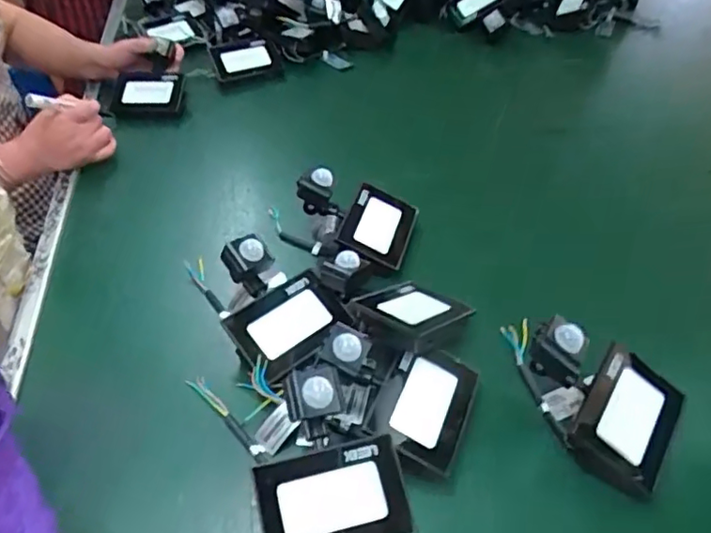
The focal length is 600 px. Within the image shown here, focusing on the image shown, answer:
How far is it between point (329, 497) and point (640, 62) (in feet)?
3.23

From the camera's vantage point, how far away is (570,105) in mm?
1100

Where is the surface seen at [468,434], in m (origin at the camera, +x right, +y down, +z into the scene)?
(0.091, 0.135, 0.490)

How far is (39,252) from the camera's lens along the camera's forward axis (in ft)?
2.20

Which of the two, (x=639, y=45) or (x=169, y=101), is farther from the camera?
(x=639, y=45)

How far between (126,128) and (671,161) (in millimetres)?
1004

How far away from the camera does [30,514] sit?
30.5cm

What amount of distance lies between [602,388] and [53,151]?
70.0 centimetres

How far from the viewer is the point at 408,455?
470 mm

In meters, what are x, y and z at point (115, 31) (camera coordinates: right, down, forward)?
(-0.477, -0.466, 1.167)

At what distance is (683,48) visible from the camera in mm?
1091

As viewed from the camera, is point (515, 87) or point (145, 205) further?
point (515, 87)

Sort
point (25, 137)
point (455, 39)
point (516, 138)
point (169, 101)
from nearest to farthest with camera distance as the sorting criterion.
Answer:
1. point (25, 137)
2. point (169, 101)
3. point (455, 39)
4. point (516, 138)

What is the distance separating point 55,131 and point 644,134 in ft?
3.37

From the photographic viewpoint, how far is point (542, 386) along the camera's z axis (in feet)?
1.77

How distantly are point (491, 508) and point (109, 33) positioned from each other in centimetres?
113.9

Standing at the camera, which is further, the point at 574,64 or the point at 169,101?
the point at 574,64

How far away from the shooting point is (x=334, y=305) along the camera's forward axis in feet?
1.91

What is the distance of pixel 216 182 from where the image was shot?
0.85m

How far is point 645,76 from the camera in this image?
3.628 feet

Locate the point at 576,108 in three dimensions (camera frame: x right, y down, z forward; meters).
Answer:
(0.402, -0.289, 1.120)

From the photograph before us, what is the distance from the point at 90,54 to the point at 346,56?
0.41 meters

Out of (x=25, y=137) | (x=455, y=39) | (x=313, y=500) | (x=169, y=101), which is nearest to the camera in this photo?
(x=313, y=500)
